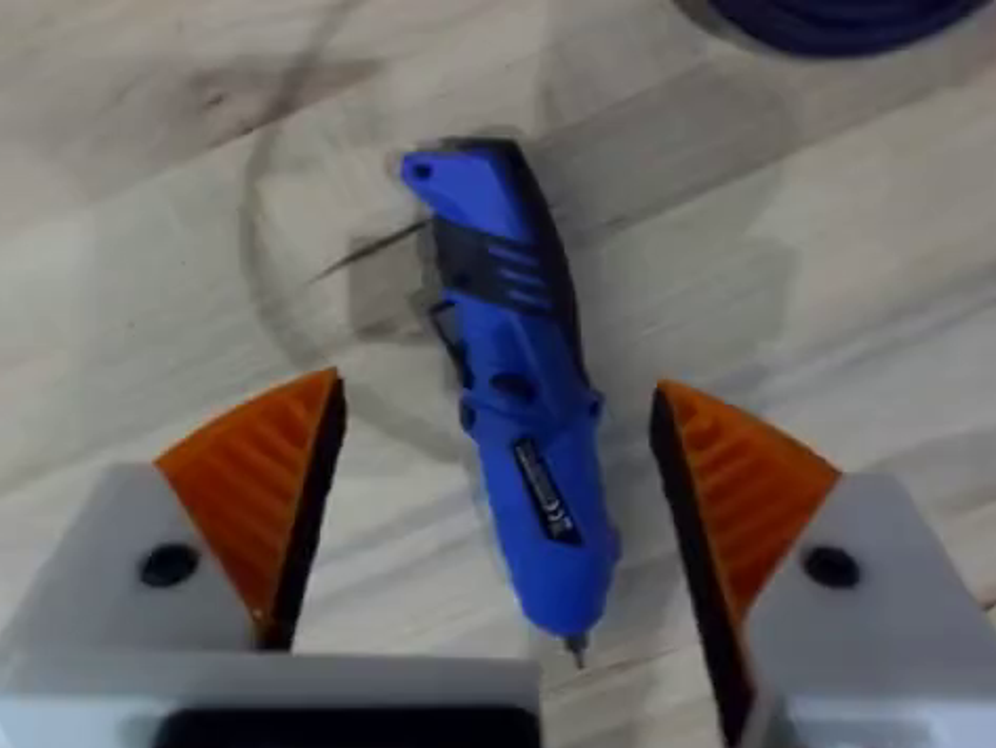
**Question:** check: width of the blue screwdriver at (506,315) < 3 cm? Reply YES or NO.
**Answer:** NO

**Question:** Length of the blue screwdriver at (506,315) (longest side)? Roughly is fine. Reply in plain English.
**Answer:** The estimated length of the blue screwdriver at (506,315) is 20 cm.

